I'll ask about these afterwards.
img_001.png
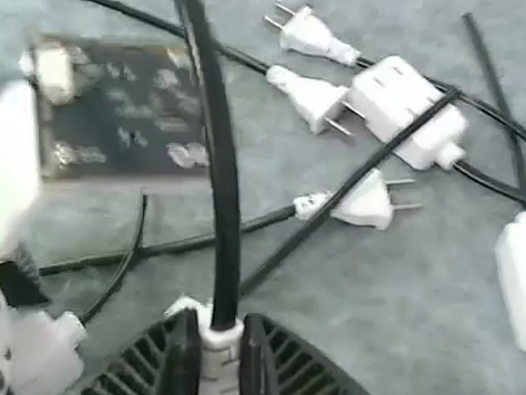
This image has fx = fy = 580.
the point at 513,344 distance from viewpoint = 22.3 cm
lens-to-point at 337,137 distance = 27.9 cm
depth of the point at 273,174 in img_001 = 26.7 cm
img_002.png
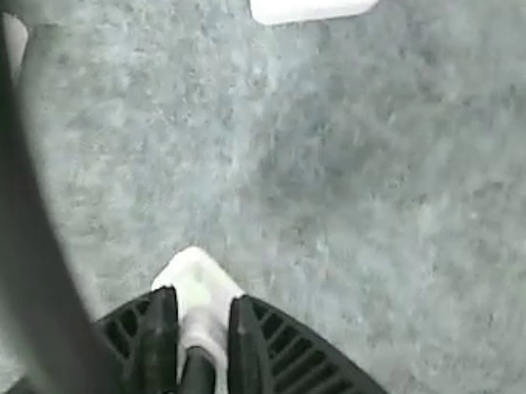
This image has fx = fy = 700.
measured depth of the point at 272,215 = 18.5 cm
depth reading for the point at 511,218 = 18.7 cm
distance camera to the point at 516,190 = 18.5 cm
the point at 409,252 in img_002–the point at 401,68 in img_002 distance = 5.0 cm
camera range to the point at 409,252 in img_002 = 18.9 cm
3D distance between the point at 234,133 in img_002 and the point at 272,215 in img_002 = 2.4 cm
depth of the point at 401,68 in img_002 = 17.6 cm
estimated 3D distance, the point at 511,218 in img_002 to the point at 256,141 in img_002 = 7.1 cm
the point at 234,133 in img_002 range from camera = 17.9 cm
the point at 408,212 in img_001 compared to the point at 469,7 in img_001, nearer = the point at 408,212 in img_001
